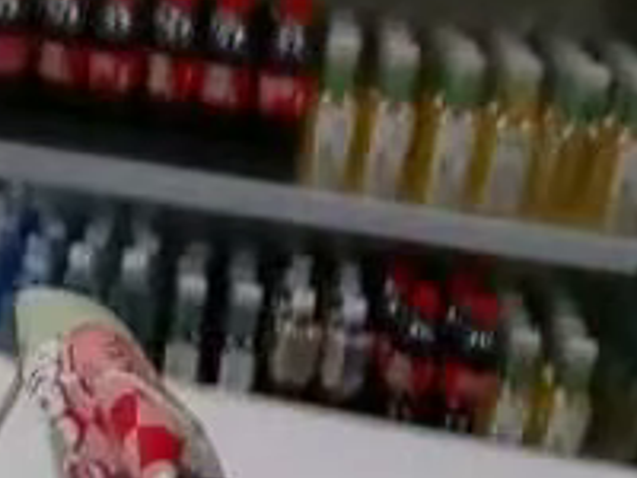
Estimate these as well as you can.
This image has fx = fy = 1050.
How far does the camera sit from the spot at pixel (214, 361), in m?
Approx. 1.426 m

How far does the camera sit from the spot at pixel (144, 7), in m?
Approx. 1.313 m

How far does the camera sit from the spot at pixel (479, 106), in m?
Approx. 1.376 m

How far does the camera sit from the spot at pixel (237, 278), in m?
Approx. 1.453 m

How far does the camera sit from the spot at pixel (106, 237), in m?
Approx. 1.436 m

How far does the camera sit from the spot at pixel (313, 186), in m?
Approx. 1.357 m

